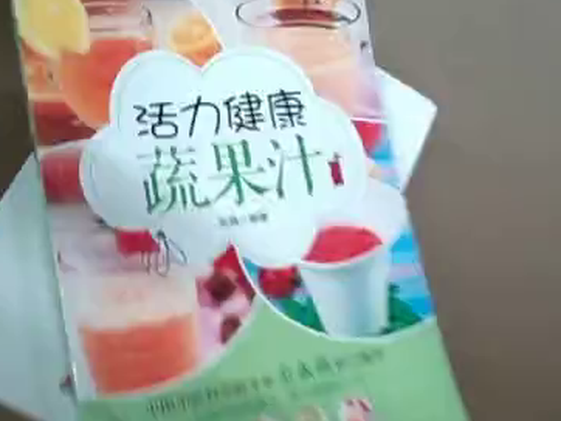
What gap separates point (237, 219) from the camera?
0.922ft

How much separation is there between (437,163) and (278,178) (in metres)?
0.15

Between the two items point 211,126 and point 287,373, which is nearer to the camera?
point 287,373

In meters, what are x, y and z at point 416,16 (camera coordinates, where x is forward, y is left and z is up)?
(0.431, -0.092, 0.133)

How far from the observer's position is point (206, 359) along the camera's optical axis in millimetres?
256

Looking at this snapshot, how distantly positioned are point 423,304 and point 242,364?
0.322 ft

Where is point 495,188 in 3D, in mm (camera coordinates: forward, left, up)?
(419, -143, 15)

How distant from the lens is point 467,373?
1.223ft

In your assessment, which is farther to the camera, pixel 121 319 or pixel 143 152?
pixel 143 152

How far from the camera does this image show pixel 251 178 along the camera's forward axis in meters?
0.29

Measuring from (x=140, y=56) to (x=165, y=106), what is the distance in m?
0.03

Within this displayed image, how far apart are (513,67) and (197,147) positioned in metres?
0.28

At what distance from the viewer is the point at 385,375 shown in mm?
282

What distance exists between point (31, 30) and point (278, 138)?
4.94 inches

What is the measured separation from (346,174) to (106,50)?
0.431ft

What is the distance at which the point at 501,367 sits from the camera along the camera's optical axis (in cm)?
38.4

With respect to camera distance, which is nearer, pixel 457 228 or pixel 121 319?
pixel 121 319

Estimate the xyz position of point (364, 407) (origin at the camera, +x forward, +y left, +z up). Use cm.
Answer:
(27.4, -3.8, -9.0)

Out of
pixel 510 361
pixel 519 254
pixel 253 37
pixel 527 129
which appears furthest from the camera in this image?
pixel 527 129

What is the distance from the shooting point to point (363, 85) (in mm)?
330

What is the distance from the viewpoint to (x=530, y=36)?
470 millimetres

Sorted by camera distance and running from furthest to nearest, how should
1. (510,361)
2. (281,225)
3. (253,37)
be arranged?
(510,361) → (253,37) → (281,225)

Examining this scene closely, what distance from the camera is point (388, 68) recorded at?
16.10 inches
